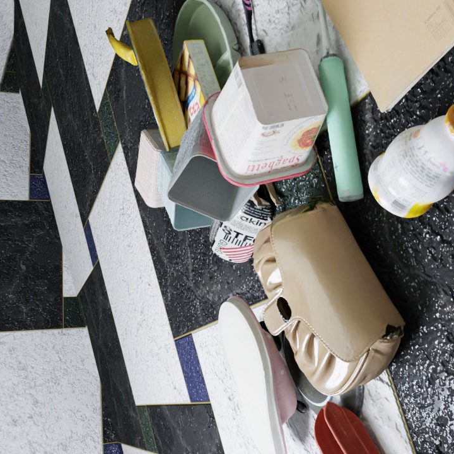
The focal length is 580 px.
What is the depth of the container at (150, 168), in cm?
100.6
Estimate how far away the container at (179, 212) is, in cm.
92.2
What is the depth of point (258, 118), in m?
0.553
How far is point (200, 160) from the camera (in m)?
0.677
